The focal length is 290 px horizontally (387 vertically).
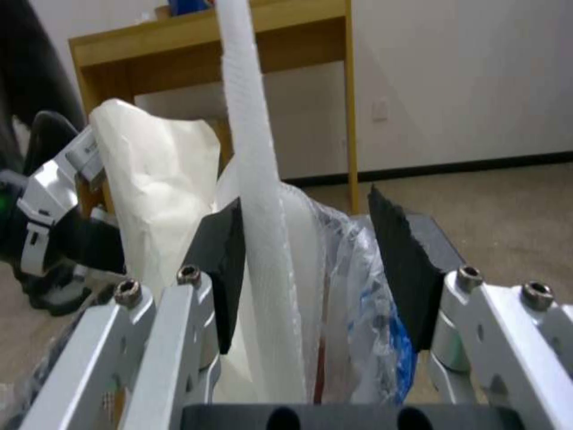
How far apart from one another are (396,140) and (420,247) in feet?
6.075

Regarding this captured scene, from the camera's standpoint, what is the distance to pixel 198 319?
75 mm

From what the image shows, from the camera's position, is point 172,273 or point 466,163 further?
point 466,163

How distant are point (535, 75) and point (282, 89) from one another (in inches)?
55.77

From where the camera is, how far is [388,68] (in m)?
1.691

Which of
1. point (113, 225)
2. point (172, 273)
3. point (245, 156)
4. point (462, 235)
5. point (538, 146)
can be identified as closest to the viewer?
point (245, 156)

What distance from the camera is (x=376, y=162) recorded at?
6.036 feet

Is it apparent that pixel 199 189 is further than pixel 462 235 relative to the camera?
No

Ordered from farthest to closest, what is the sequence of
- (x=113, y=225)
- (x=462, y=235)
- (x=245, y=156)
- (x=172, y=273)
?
(x=462, y=235), (x=113, y=225), (x=172, y=273), (x=245, y=156)

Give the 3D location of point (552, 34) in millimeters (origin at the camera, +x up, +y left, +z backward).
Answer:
(727, -1414, -1553)

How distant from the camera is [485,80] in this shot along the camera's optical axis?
1.647m

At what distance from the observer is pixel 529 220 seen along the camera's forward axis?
3.853ft

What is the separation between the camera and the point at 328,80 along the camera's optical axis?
1700 mm

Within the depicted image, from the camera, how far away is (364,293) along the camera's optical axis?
0.637 feet

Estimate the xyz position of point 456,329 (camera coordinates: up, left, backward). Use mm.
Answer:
(-22, -44, -76)

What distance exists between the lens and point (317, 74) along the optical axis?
1700 millimetres

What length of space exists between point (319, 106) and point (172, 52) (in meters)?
0.829

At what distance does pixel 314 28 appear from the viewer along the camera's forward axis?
4.507ft

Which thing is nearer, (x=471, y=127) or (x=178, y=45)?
(x=178, y=45)

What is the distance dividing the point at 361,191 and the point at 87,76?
4.923ft

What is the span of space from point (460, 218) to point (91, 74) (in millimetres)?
1815

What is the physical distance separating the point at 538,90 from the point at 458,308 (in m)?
2.137

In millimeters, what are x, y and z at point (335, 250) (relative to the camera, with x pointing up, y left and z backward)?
(-20, -38, -225)
